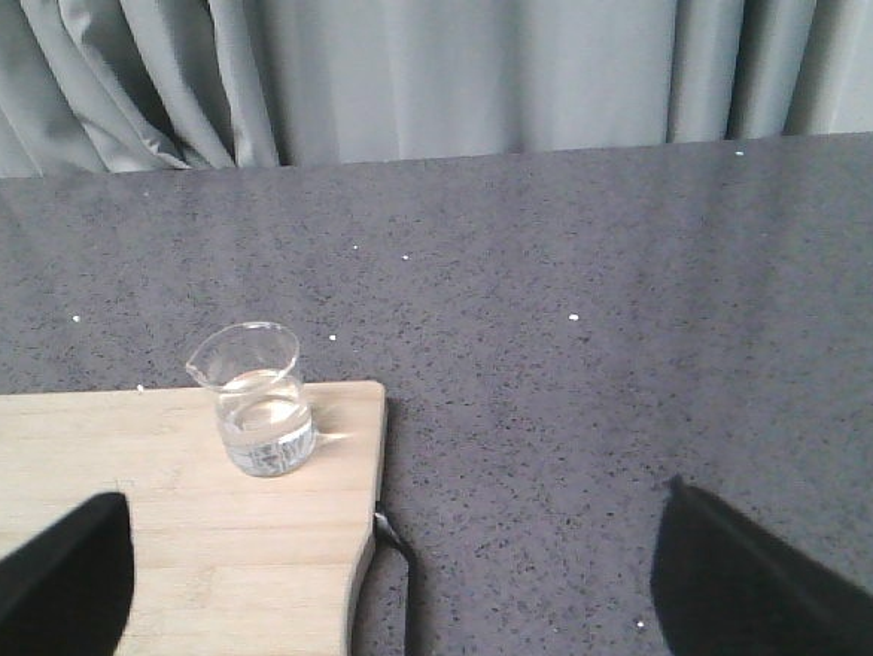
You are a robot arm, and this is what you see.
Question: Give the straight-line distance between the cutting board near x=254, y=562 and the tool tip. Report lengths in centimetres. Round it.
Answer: 22 cm

